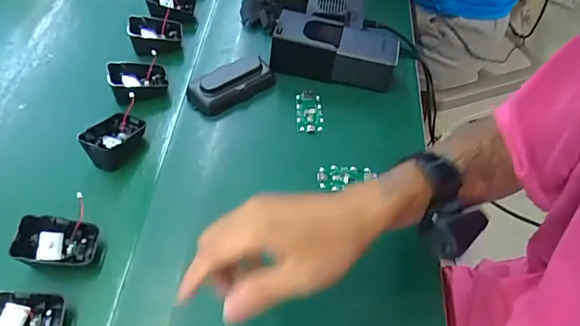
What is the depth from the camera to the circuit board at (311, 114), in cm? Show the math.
Edge pixels: (309, 90), (310, 133)
Actual size parallel to the image plane ≈ 5.2 cm
Size in the image = √((310 - 309)² + (133 - 90)²) = 43 px
Focal length ≈ 430 px
Distance = focal length · actual size / size in the image = 430 · 5.2 / 43 = 52.0 cm
